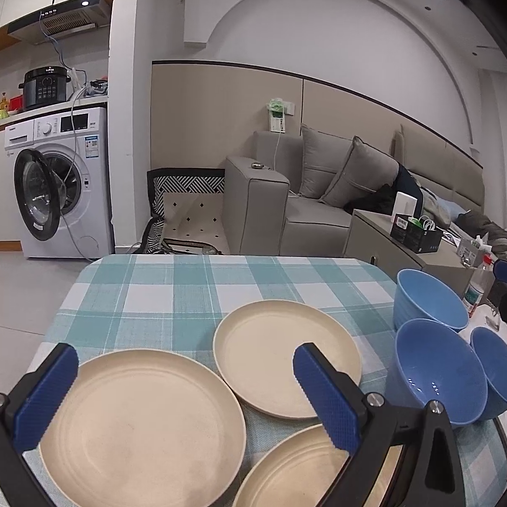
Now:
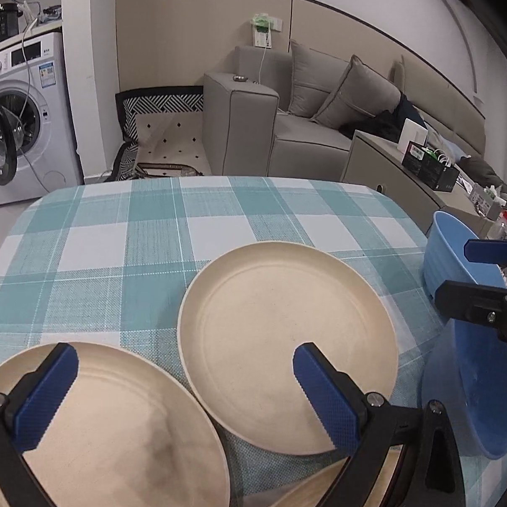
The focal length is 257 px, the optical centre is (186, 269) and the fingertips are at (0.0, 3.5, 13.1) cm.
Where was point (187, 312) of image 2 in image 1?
[218, 341]
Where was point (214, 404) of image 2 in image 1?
[237, 390]
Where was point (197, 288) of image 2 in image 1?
[223, 327]
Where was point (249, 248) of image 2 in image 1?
[259, 303]
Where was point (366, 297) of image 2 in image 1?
[341, 337]
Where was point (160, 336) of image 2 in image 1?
[199, 355]
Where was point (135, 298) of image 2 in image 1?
[181, 332]
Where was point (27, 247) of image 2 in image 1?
[95, 293]
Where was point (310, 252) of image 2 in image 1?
[302, 307]
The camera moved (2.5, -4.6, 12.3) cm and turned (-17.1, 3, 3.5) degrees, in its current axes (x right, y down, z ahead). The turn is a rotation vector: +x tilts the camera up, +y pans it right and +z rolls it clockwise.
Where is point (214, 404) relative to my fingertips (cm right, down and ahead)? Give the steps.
In image 1: (237, 390)
Lens distortion: large, but it has little effect on this depth
With the camera's turn undone = (237, 390) rotated by (17.1, -3, -3.5) degrees = (224, 302)
Disparity in y = 302 - 404 = -102 px
Pixels from centre = 302 - 269 = 33 px
Depth = (focal length * move down - pixels from centre * move ahead) / disparity = (257 * (-4.6) - 33 * 12.3) / (-102) = (-1182.2 - 405.9) / (-102) = -1588.1 / (-102) = 15.6 cm
Right of the camera ~ 2.0 cm
Down from the camera ~ 9.1 cm
From the fingertips = (right, down, depth) - fingertips = (2.0, 9.1, 15.6) - (0.0, 3.5, 13.1) = (2.0, 5.6, 2.5) cm
If I closed now, would that point be between the fingertips? no
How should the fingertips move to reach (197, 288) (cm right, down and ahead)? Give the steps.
In image 1: (223, 327)
Lens distortion: small
With the camera's turn undone = (223, 327) rotated by (17.1, -3, -3.5) degrees = (210, 247)
Disparity in y = 247 - 288 = -41 px
Pixels from centre = 247 - 269 = -22 px
Depth = (focal length * move down - pixels from centre * move ahead) / disparity = (257 * (-4.6) - (-22) * 12.3) / (-41) = (-1182.2 - (-270.6)) / (-41) = -911.6 / (-41) = 22.2 cm
Right of the camera = (x - centre x) * depth / focal length = (197 - 186) * 22.2 / 257 = 1.0 cm
Down from the camera = (y - centre y) * depth / focal length = (288 - 269) * 22.2 / 257 = 1.6 cm
From the fingertips = (right, down, depth) - fingertips = (1.0, 1.6, 22.2) - (0.0, 3.5, 13.1) = (1.0, -1.9, 9.1) cm
If I closed now, would that point be between the fingertips? no
